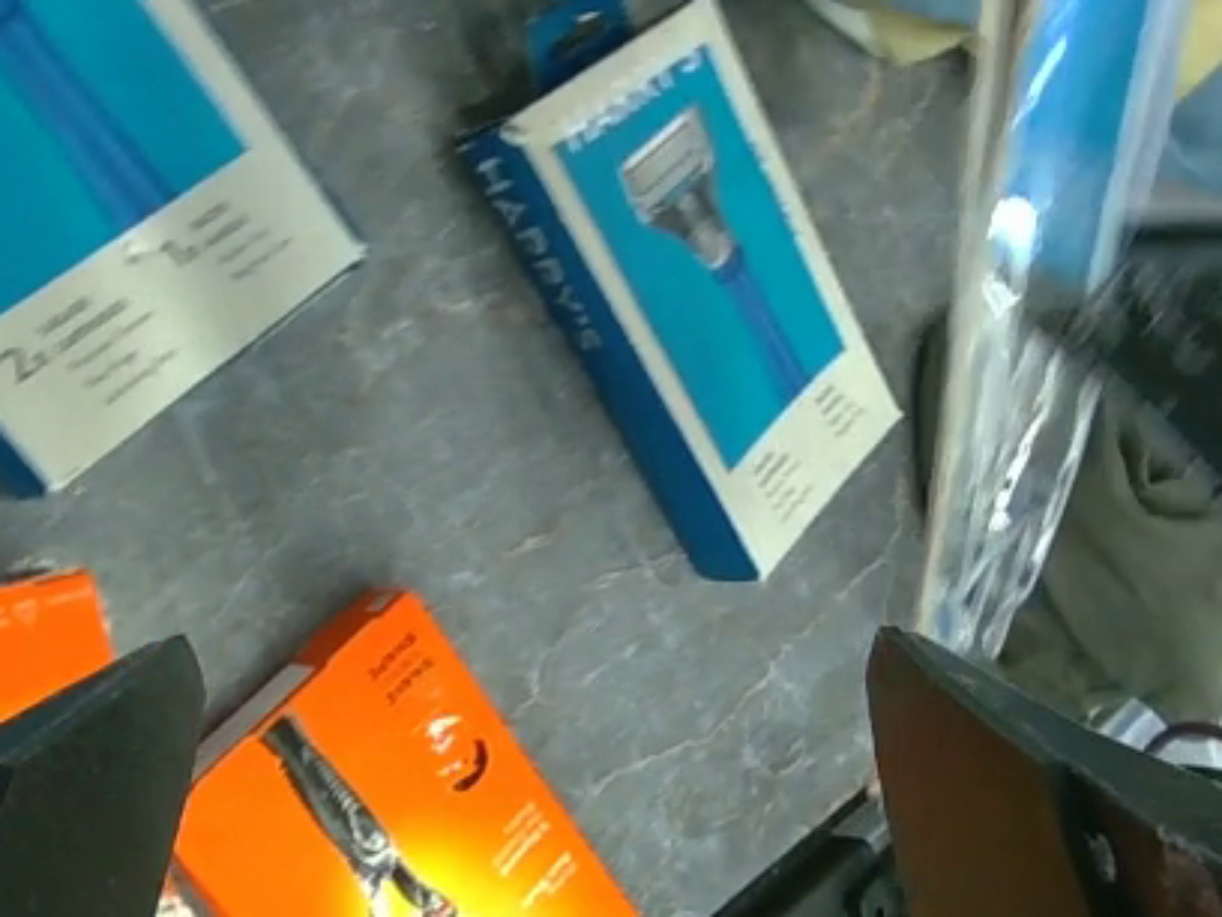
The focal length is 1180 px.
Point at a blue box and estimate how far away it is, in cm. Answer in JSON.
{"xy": [651, 208], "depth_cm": 41.4}
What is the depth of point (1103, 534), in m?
0.512
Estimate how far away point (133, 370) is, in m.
0.295
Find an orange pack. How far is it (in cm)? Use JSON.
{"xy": [378, 843], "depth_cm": 34.5}
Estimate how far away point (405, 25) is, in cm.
39.2
